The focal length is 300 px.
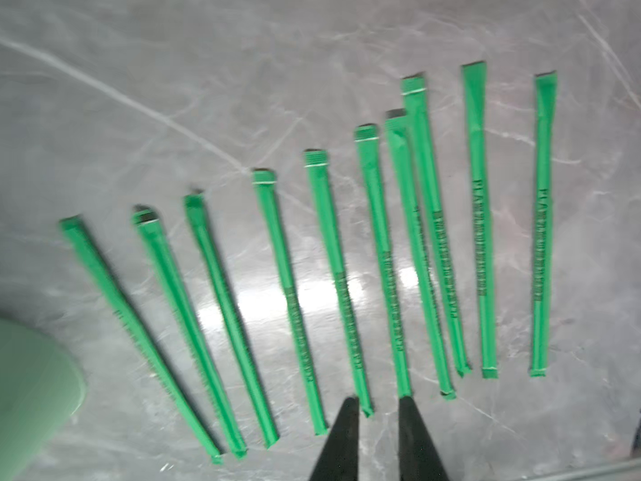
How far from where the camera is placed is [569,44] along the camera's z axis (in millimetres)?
160

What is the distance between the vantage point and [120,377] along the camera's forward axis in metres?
0.284

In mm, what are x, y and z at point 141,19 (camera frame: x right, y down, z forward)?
(-95, -112, 184)

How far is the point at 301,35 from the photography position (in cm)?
17.7

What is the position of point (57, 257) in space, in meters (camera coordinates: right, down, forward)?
(-0.180, 0.011, 0.245)

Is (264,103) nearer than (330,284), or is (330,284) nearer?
(264,103)

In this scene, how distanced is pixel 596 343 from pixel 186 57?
37.2cm

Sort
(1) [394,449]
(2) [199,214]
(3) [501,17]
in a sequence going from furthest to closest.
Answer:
1. (1) [394,449]
2. (2) [199,214]
3. (3) [501,17]

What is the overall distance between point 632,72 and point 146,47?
0.292 m

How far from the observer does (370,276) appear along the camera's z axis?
228 millimetres

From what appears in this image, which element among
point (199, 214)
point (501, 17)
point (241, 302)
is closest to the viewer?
point (501, 17)

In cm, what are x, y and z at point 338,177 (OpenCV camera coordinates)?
(1.4, -4.0, 20.3)

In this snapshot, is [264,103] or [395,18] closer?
[395,18]

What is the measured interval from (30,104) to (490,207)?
292 mm

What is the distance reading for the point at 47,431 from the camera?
10.46 inches

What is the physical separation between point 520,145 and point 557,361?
0.192 m

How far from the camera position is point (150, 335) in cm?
26.5

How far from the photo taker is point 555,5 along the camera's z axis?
15.5 centimetres

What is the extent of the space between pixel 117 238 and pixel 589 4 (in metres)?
0.329

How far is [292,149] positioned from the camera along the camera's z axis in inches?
7.88

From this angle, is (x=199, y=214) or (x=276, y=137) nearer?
(x=276, y=137)

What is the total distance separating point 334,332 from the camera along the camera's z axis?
9.81 inches

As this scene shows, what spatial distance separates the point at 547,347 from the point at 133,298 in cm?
34.1
